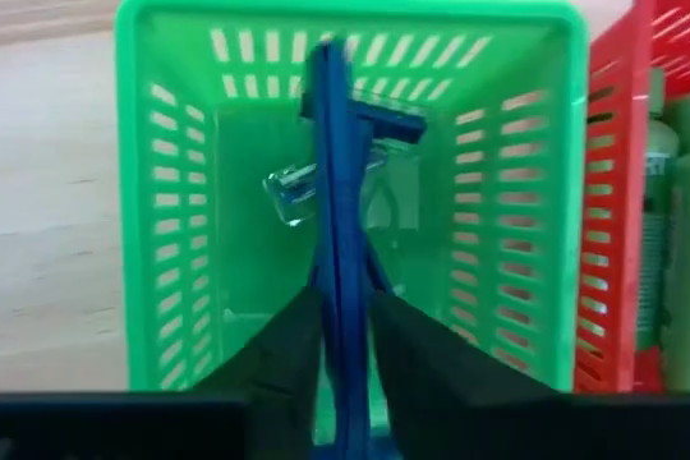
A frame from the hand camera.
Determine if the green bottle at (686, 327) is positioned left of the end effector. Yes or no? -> no
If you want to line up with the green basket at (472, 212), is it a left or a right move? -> Right, no doubt.
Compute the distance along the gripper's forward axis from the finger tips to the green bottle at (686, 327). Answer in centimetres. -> Approximately 2.3 cm.
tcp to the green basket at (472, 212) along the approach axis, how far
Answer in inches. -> 1.6 in from the fingertips.
